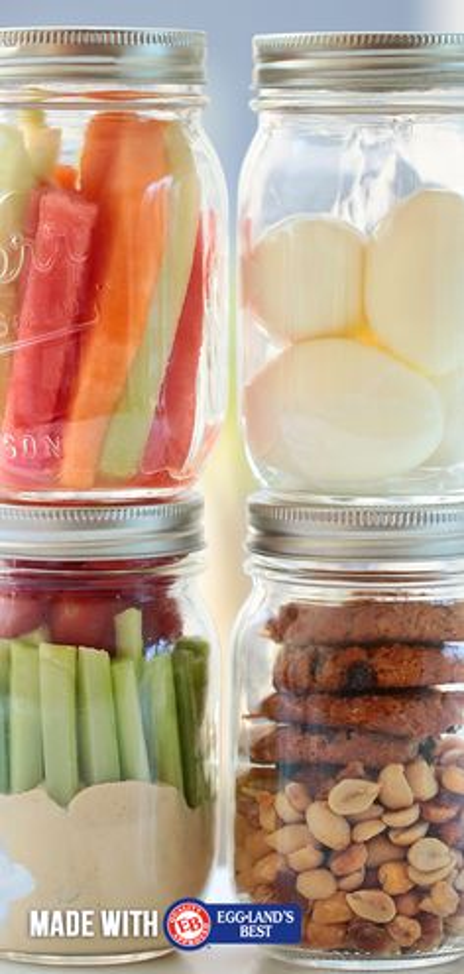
How wide do my fingers need to spread to hold the orange carrot stick at [116, 276]? Report lengths in cm.
Answer: 1.7 centimeters
Edge to edge, how wide is the white egg at [341, 416]?
1. 4.0 centimeters 2. 2.1 centimeters
Answer: 1
Width of the celery stick at [59, 721] please. Report lengths in cm.
Answer: 0.9 centimeters
I'm curious how long the orange carrot stick at [116, 276] is.
1. 10.1 centimeters 2. 31.0 centimeters 3. 54.2 centimeters 4. 17.7 centimeters
Answer: 1
How far is the white egg at [341, 416] from me, looking through this camera?
1. 59.2 centimeters 2. 84.6 centimeters
Answer: 2
